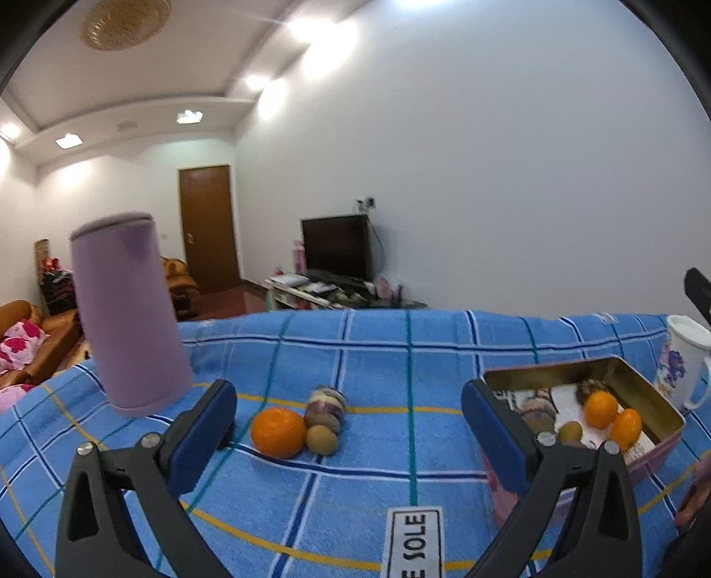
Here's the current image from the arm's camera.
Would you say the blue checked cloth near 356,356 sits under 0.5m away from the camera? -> yes
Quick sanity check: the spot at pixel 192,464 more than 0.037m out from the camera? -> yes
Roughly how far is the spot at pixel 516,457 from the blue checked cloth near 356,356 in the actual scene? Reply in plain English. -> 0.254m or so.
